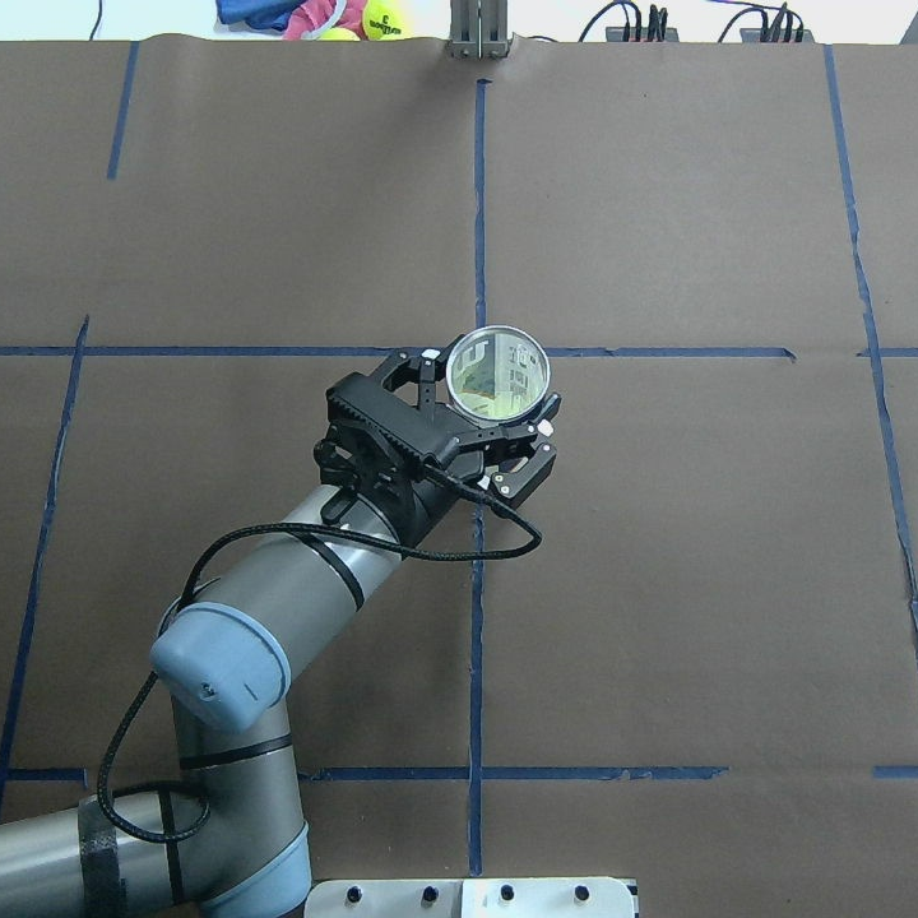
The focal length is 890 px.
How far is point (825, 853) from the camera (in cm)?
73.7
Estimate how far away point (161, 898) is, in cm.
55.9
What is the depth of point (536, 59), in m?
1.028
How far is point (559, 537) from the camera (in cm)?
83.1
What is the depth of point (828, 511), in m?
0.842
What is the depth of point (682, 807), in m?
0.749
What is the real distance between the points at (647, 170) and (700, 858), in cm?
69.0
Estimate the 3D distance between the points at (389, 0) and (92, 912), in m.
1.032
